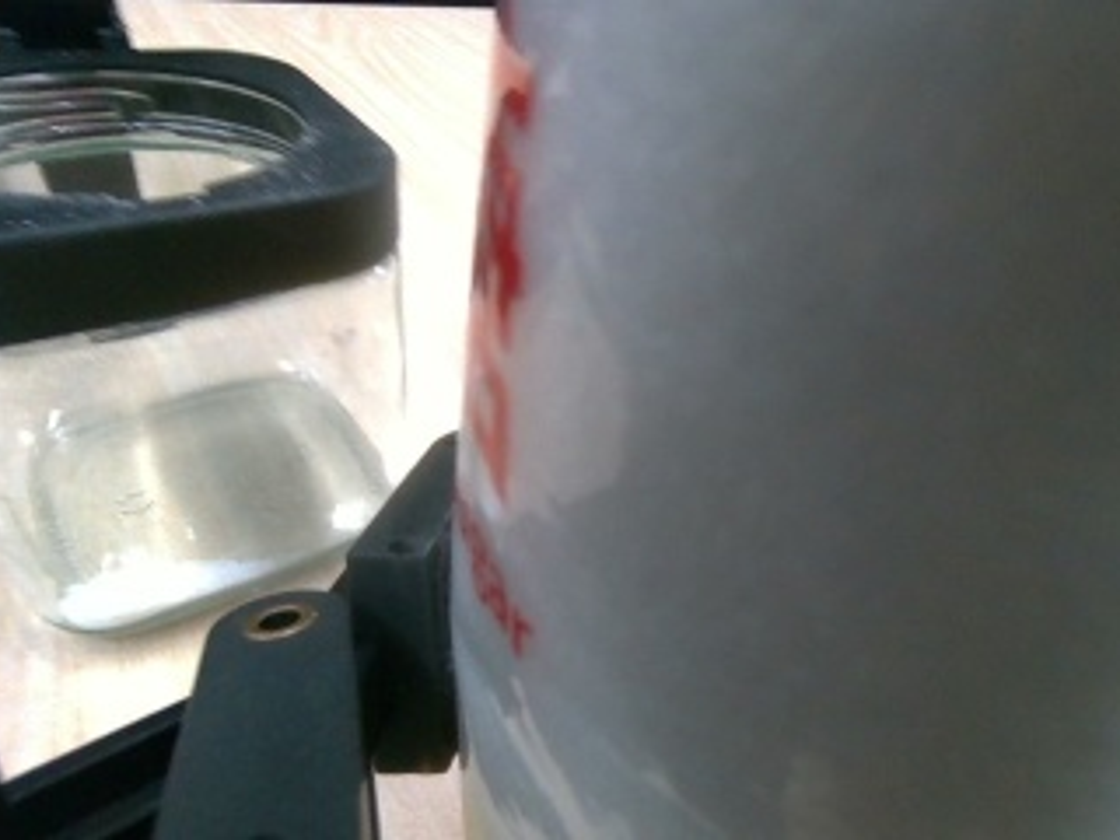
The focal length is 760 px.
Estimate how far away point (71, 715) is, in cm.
13.0
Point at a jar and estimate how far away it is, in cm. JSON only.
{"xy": [155, 288], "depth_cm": 10.5}
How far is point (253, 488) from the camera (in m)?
0.147
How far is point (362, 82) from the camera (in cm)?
38.3
